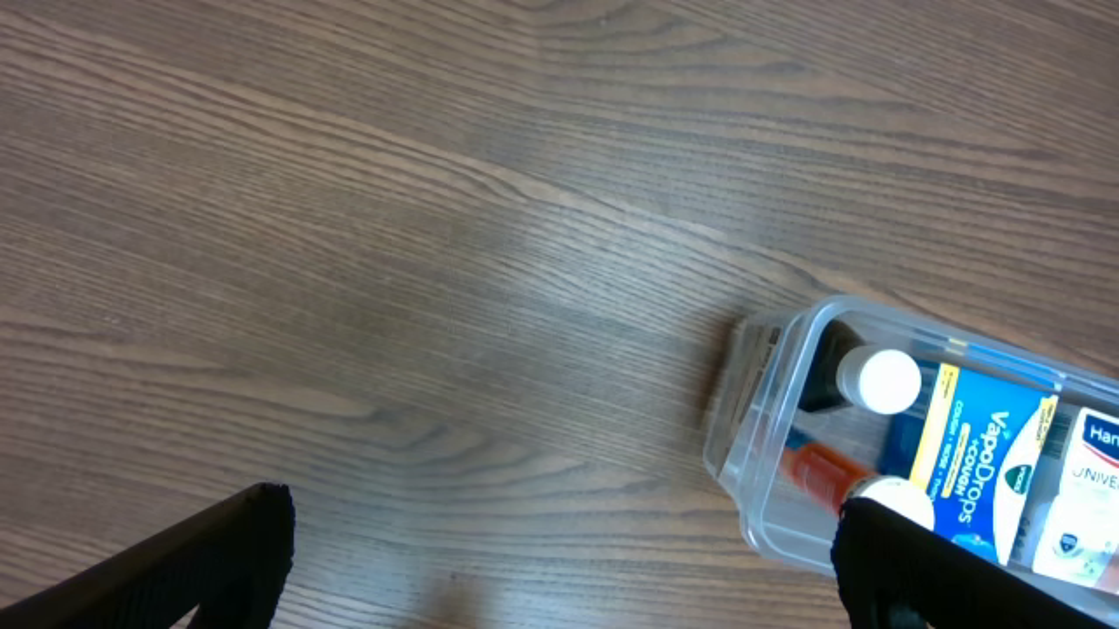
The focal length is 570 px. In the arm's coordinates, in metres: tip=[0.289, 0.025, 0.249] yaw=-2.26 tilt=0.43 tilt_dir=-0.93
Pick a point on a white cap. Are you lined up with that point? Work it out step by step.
White cap: pixel (880, 373)
Going straight down, the gripper lands at: (515, 356)
Offset right in the image ≈ 0.160 m
Offset up in the image ≈ 0.004 m
Image right, in the arm's axes = (cos(yaw), sin(yaw)) = (cos(-2.26), sin(-2.26)) = (-0.636, -0.772)
Image up, in the arm's axes = (-sin(yaw), cos(yaw)) = (0.772, -0.636)
Move = offset right · image right + offset up · image up = 0.160 · (-0.636, -0.772) + 0.004 · (0.772, -0.636) = (-0.099, -0.126) m
Target = tip + move = (0.289, 0.025) + (-0.099, -0.126) = (0.190, -0.101) m
Distance to move = √((-0.099)² + (-0.126)²) = 0.160 m
Lined up (within 0.02 m)? 0.160 ≥ 0.02, so no
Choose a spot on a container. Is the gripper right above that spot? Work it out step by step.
Container: pixel (756, 413)
Going straight down, the gripper lands at: (515, 356)
Offset right in the image ≈ 0.117 m
Offset up in the image ≈ -0.020 m
Image right, in the arm's axes = (cos(yaw), sin(yaw)) = (cos(-2.26), sin(-2.26)) = (-0.636, -0.772)
Image up, in the arm's axes = (-sin(yaw), cos(yaw)) = (0.772, -0.636)
Move = offset right · image right + offset up · image up = 0.117 · (-0.636, -0.772) + (-0.020) · (0.772, -0.636) = (-0.090, -0.078) m
Target = tip + move = (0.289, 0.025) + (-0.090, -0.078) = (0.199, -0.053) m
Distance to move = √((-0.090)² + (-0.078)²) = 0.119 m
Lined up (within 0.02 m)? 0.119 ≥ 0.02, so no
